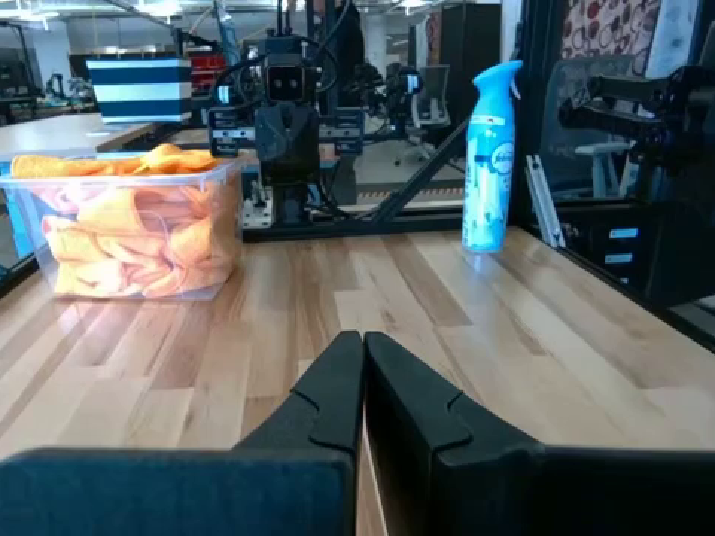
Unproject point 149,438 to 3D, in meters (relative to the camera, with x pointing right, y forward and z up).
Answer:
(-0.151, 0.338, -0.124)

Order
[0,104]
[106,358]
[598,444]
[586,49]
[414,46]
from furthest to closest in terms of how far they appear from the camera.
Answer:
[414,46] > [0,104] > [586,49] > [106,358] > [598,444]

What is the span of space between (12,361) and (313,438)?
49.8 cm

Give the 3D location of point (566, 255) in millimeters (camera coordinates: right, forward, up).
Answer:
(281, 671, 17)

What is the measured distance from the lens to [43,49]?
437.9 centimetres

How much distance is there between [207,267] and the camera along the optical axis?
559 mm

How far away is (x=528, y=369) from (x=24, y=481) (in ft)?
1.407

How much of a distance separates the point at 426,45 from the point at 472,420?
230.56 inches

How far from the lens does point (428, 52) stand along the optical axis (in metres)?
5.372

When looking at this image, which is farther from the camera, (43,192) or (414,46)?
(414,46)

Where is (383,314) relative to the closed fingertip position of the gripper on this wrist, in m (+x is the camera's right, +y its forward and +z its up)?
(0.025, 0.407, -0.030)

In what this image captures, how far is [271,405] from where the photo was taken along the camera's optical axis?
14.71 inches

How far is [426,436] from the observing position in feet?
0.206

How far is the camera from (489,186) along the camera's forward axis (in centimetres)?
65.4

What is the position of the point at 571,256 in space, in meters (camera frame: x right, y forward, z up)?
(0.284, 0.665, 0.015)

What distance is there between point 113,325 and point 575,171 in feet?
7.912

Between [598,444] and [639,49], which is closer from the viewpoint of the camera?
[598,444]

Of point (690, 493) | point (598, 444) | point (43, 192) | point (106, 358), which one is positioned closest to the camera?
point (690, 493)

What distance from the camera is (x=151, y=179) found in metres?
0.491

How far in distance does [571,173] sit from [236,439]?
2464mm

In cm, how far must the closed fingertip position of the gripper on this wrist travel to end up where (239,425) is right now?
27.7

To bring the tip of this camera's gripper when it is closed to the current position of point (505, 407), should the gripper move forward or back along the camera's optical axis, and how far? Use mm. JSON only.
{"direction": "forward", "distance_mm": 263}

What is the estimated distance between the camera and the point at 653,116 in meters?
0.793

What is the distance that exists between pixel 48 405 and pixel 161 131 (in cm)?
194.5

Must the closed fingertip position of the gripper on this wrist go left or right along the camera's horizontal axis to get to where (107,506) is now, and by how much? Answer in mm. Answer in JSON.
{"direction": "left", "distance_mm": 20}

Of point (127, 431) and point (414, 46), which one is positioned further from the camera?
point (414, 46)

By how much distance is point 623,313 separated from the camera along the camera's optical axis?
0.512 metres
